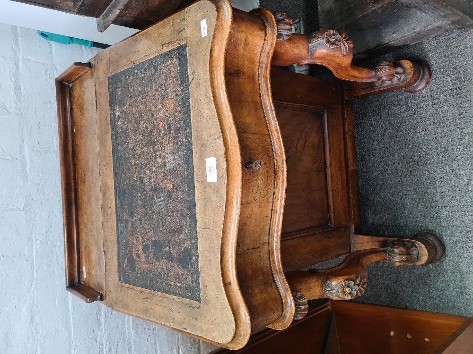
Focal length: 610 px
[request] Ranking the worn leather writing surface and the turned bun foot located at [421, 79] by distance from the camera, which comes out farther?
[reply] Measured from the camera, the farther of the worn leather writing surface and the turned bun foot located at [421, 79] is the turned bun foot.
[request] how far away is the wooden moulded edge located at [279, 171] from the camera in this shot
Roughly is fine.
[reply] From the look of it, the wooden moulded edge located at [279, 171] is 0.96 m from the camera.
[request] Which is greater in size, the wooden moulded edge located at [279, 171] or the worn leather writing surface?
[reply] Of the wooden moulded edge located at [279, 171] and the worn leather writing surface, the bigger one in real life is the wooden moulded edge.
